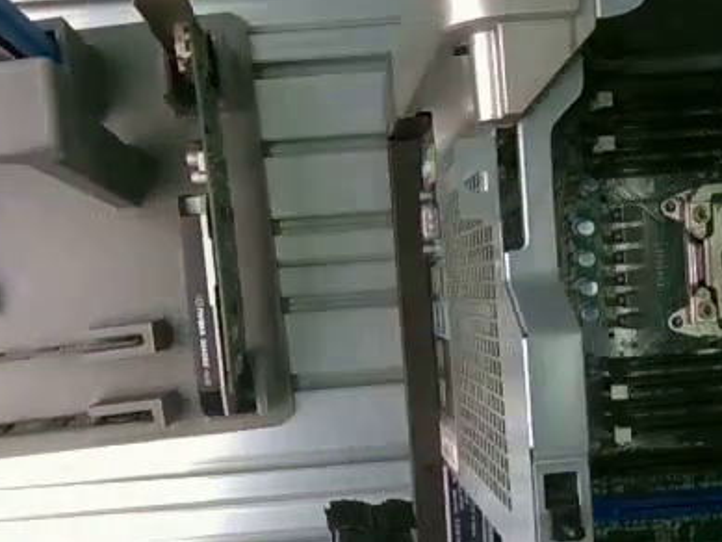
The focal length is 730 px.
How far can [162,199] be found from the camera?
0.354 m

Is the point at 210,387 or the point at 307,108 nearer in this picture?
the point at 210,387

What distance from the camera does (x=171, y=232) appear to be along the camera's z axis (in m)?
0.354

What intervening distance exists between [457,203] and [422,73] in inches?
2.02

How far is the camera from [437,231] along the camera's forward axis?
1.066 ft

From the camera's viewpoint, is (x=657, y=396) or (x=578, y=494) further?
(x=657, y=396)

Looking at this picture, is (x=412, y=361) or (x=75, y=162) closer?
(x=75, y=162)

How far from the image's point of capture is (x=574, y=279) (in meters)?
0.362

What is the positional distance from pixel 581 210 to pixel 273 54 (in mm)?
171

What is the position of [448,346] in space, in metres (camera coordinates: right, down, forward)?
(0.037, 0.033, 0.317)

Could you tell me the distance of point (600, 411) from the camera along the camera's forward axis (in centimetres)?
35.5

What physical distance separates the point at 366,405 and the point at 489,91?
0.194 meters

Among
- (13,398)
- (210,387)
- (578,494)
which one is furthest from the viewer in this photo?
(13,398)

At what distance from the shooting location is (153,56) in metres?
0.356

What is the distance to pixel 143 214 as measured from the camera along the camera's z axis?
353 millimetres

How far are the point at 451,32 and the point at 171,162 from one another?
0.601 ft

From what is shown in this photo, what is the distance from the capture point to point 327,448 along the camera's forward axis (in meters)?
0.363

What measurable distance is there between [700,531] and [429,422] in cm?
14.9

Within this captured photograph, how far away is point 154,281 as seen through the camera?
0.352 metres

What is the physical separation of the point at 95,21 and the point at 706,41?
11.32 inches

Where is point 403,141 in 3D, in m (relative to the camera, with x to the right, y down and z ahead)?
(0.020, -0.062, 0.356)

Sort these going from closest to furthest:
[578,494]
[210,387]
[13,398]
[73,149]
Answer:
[578,494] → [73,149] → [210,387] → [13,398]

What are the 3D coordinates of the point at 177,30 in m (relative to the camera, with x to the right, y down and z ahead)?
(-0.071, -0.093, 0.283)
